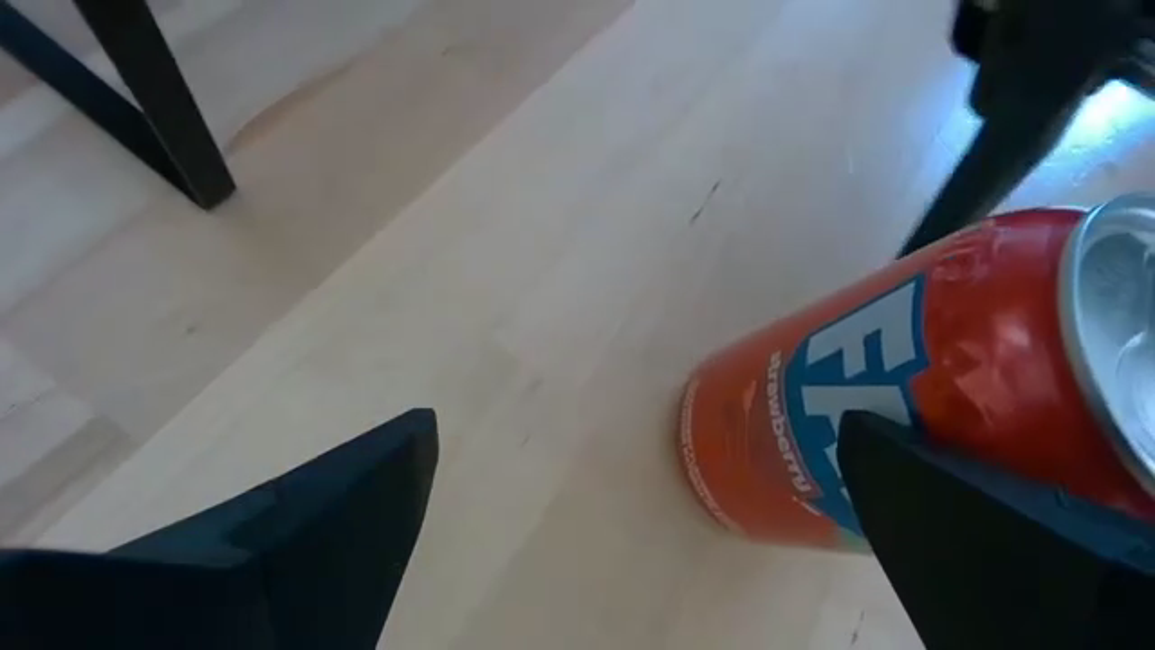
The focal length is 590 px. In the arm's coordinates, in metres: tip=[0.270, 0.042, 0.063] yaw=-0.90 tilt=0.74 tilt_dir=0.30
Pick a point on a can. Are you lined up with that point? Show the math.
Can: at (903, 416)
Where the gripper would land if lowered straight down: (540, 470)
Offset right in the image ≈ 0.040 m
Offset up in the image ≈ 0.000 m
Image right, in the arm's axes = (cos(yaw), sin(yaw)) = (cos(-0.90), sin(-0.90)) = (0.622, -0.783)
Image up, in the arm's axes = (-sin(yaw), cos(yaw)) = (0.783, 0.622)
Move = offset right · image right + offset up · image up = 0.040 · (0.622, -0.783) + 0.000 · (0.783, 0.622) = (0.025, -0.031) m
New position = tip + move = (0.270, 0.042) + (0.025, -0.031) = (0.295, 0.011) m
Distance to move = √(0.025² + (-0.031)²) = 0.040 m
Lined up (within 0.02 m)? 0.040 ≥ 0.02, so no
